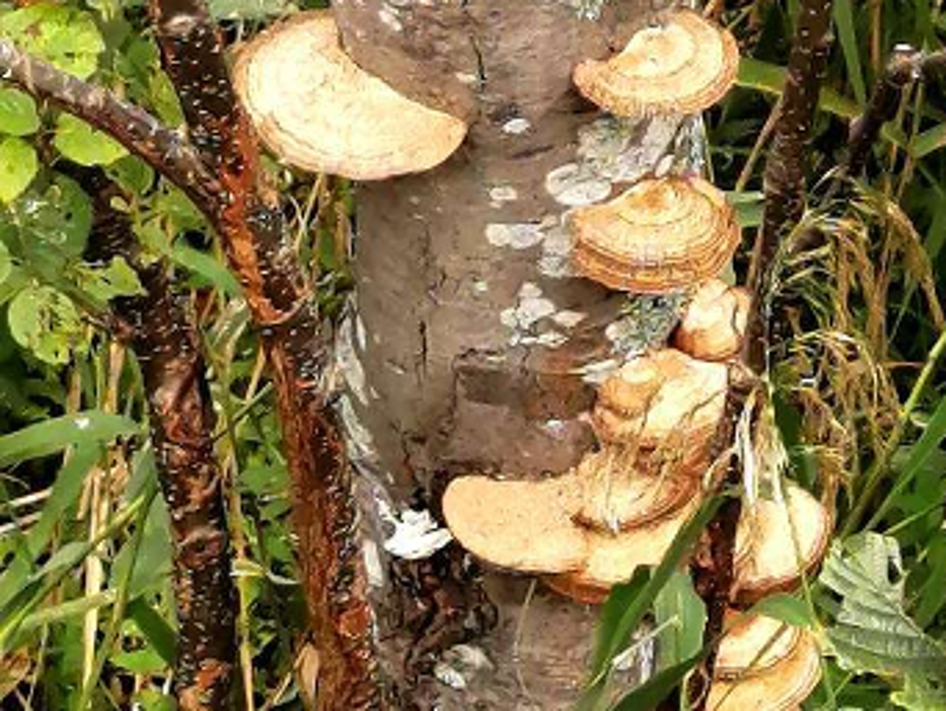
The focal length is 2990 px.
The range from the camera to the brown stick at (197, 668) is 130cm.
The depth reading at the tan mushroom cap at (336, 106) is 124cm.
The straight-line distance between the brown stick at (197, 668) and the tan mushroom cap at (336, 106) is 25cm.
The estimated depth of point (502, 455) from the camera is 135cm.
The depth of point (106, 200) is 122cm.
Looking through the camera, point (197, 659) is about 129cm away.
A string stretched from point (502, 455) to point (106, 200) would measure 23cm.
